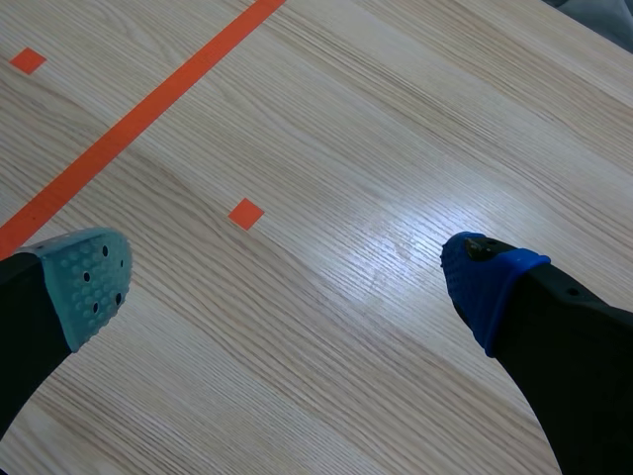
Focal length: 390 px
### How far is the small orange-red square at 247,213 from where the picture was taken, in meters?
0.298

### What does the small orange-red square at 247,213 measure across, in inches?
0.8

